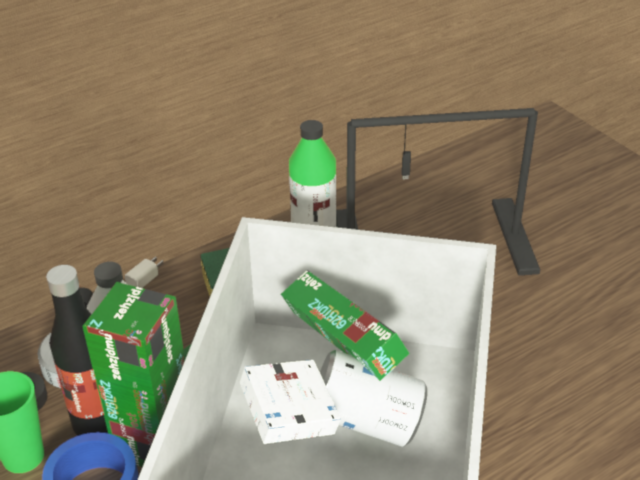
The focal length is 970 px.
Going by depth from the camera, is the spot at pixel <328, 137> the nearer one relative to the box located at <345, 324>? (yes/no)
no

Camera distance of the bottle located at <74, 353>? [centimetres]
103.0 cm

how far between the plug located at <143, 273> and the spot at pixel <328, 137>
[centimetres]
167.9 cm

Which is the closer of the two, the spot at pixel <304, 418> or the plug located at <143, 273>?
the spot at pixel <304, 418>

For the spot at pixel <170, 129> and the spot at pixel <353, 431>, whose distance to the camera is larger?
the spot at pixel <170, 129>

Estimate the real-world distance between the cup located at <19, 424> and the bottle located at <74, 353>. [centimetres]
9.6 cm

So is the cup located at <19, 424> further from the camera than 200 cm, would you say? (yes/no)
no

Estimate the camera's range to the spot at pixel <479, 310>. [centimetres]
117.3 cm

